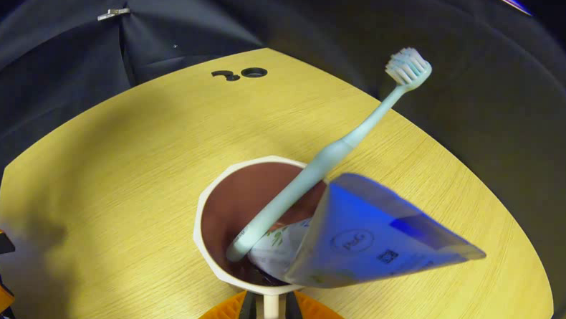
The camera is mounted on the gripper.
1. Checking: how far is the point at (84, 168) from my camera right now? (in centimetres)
About 26.4 centimetres
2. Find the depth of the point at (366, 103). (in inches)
About 16.3 inches
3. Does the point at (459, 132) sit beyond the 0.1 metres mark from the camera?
Yep
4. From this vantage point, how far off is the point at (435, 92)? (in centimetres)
About 27.8 centimetres
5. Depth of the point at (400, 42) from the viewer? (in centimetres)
About 26.6 centimetres
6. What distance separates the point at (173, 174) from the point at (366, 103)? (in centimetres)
About 36.1 centimetres
